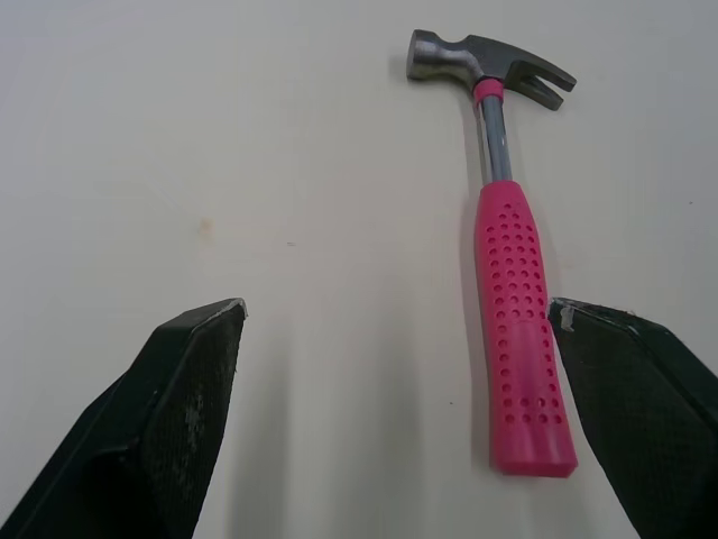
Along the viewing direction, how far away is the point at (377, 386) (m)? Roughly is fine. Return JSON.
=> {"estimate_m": 0.15}
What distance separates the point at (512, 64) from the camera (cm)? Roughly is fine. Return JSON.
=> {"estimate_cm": 20}
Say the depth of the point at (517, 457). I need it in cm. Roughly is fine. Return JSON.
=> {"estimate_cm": 13}
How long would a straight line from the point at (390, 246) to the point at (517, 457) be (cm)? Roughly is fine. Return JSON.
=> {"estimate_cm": 8}
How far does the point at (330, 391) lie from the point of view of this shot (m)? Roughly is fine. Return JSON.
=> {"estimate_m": 0.14}
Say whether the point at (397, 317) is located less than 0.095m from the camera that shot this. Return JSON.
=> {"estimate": false}
